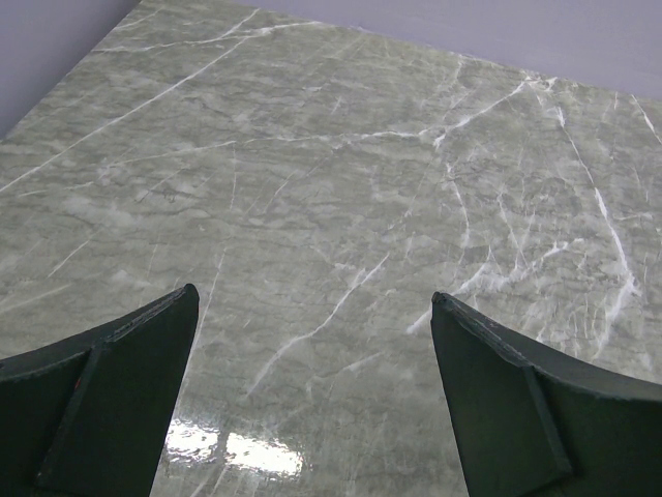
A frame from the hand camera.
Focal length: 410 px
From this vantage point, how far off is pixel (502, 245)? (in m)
Looks like 0.294 m.
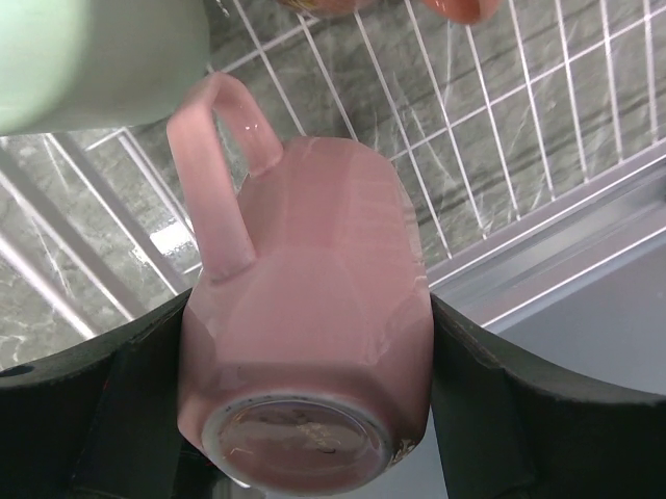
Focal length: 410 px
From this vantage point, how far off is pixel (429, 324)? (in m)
Looks like 0.111 m.
